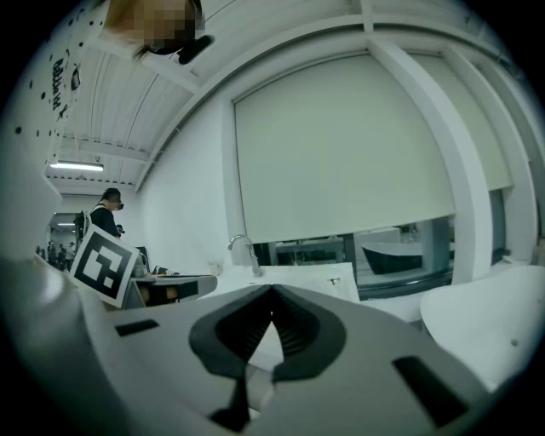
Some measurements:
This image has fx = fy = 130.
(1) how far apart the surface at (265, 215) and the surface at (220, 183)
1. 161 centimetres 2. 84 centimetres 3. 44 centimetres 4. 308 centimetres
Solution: 3
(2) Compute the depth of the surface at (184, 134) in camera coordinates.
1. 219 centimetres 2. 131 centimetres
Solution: 2
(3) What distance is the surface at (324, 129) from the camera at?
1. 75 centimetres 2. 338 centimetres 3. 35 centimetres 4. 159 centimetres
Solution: 1
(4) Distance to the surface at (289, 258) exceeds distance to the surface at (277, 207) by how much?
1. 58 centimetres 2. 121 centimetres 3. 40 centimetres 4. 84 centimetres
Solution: 1
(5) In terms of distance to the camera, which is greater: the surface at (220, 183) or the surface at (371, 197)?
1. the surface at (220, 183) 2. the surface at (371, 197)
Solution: 1
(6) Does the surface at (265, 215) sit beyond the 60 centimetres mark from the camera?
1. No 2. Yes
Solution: 2
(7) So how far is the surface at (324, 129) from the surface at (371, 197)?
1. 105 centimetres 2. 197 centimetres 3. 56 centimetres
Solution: 3
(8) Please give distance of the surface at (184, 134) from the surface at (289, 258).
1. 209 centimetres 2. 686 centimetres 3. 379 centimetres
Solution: 1
